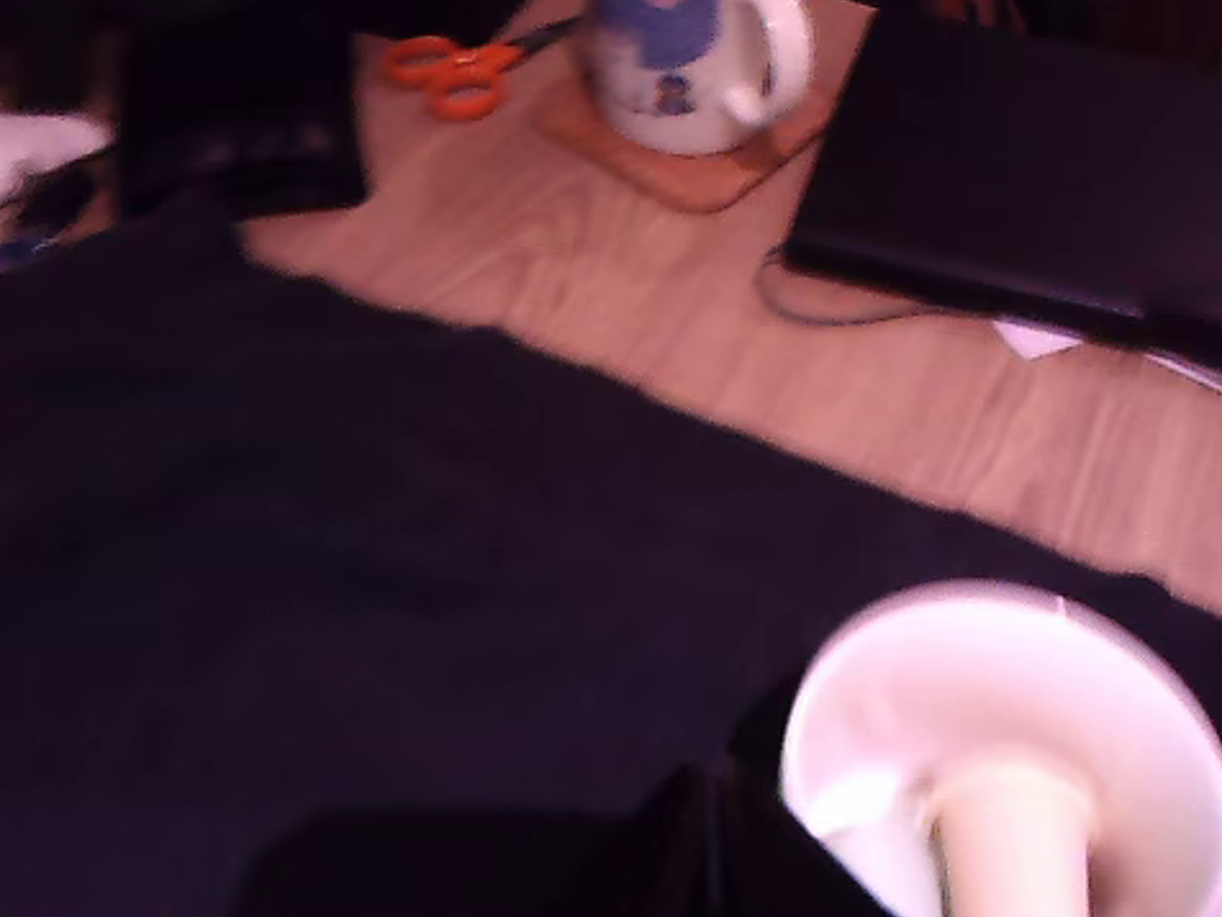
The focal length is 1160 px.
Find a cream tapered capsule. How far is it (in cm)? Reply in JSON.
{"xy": [1015, 872], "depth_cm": 23.6}
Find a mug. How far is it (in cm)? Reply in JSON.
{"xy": [861, 661], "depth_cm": 22.7}
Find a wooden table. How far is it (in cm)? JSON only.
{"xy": [912, 378], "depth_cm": 37.8}
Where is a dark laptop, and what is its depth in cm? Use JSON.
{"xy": [1118, 173], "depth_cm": 40.7}
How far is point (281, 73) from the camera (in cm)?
42.0
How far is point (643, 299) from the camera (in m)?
0.39
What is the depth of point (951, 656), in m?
0.24
